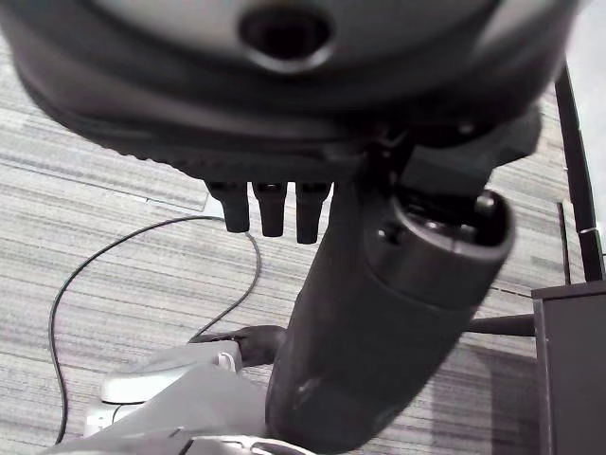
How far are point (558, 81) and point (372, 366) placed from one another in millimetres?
1512

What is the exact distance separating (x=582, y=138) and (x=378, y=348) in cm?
130.1

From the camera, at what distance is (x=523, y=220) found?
836 mm

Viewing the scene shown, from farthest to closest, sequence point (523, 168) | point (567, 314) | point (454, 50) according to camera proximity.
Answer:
point (523, 168) > point (567, 314) > point (454, 50)

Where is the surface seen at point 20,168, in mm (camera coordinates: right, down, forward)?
(-605, -148, 602)

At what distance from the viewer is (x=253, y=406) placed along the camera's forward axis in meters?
0.175

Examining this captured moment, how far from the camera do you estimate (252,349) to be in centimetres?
54.0

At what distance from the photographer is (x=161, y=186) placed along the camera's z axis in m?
0.646

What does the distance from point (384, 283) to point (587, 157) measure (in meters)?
1.258

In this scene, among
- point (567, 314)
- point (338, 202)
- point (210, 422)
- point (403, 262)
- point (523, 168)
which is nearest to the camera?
point (403, 262)

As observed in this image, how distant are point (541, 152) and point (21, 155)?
142.7 cm

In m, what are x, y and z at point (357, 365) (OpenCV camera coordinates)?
(0.015, 0.036, 0.080)

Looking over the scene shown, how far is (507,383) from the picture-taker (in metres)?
0.690

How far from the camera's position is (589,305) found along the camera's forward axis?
0.382 m

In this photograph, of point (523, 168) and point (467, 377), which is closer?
point (467, 377)

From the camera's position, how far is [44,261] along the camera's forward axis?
22.18 inches

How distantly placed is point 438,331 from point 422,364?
16 millimetres

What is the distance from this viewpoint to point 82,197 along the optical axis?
1.999ft

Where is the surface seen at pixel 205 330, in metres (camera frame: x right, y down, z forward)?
(-0.202, 0.191, 0.589)

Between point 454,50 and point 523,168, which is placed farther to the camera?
point 523,168

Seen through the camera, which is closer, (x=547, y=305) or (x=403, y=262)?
(x=403, y=262)

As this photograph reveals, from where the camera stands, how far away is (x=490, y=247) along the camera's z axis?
0.052 metres
